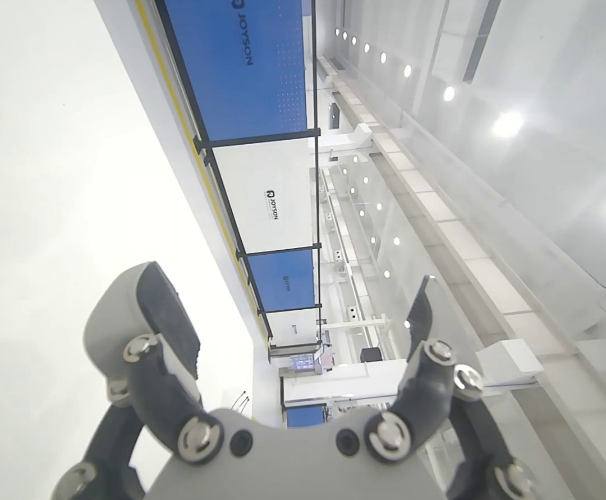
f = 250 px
**How far from the camera would you say pixel x=350, y=171 is?
A: 8.60 m
B: 21.27 m
C: 5.47 m
D: 13.53 m**
C

**please estimate depth for pixel x=326, y=400
A: 6.61 m
B: 1.44 m
C: 3.09 m
D: 0.68 m**
C

**How far into the scene is pixel x=523, y=262, counting from the camera?
A: 1.96 m
B: 3.33 m
C: 5.66 m
D: 1.16 m**
B

